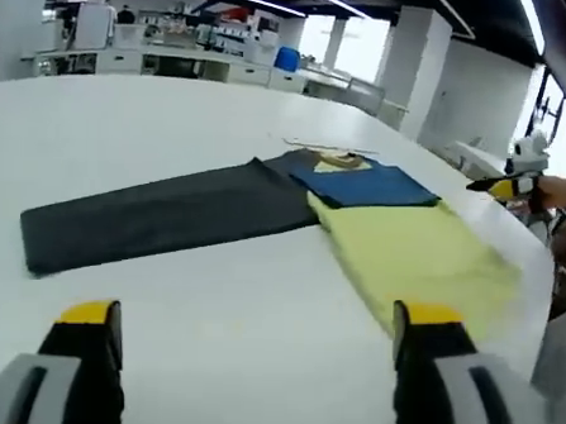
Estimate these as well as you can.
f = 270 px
[request] Looking at this photo, what's the depth of the garment seen at (395, 230)?
[reply] 35.4 centimeters
[request] Nearer to camera: the dark grey template seen at (155, 218), or the spot at (429, 85)?
[reply] the dark grey template seen at (155, 218)
[request] At what distance from the camera does the spot at (243, 334) appear?
[reply] 17.6 centimeters
